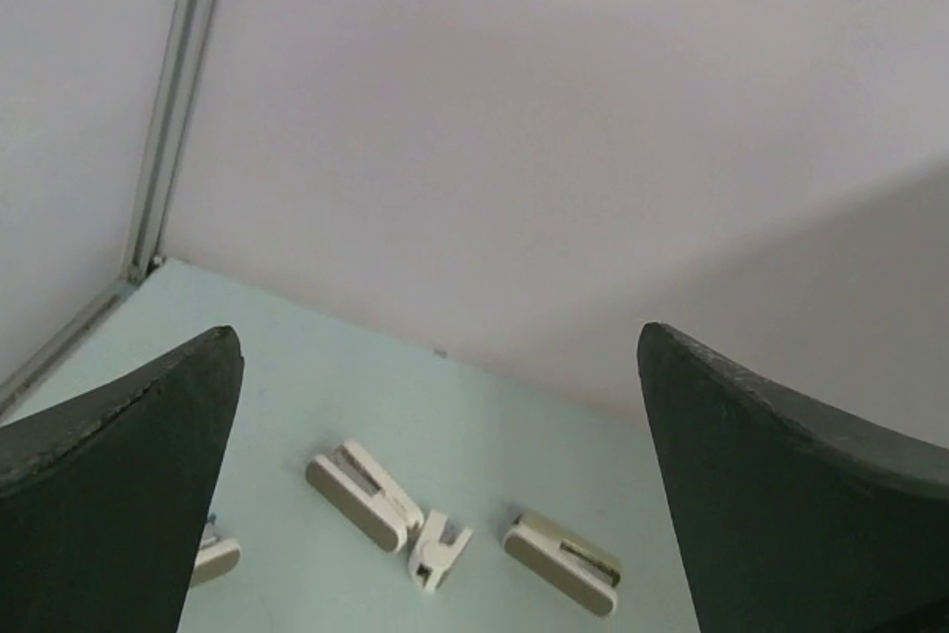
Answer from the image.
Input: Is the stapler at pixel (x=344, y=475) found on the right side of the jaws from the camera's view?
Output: No
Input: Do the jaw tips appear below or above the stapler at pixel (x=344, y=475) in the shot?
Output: Above
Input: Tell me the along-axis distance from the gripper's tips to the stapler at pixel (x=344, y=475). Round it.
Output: 14 cm
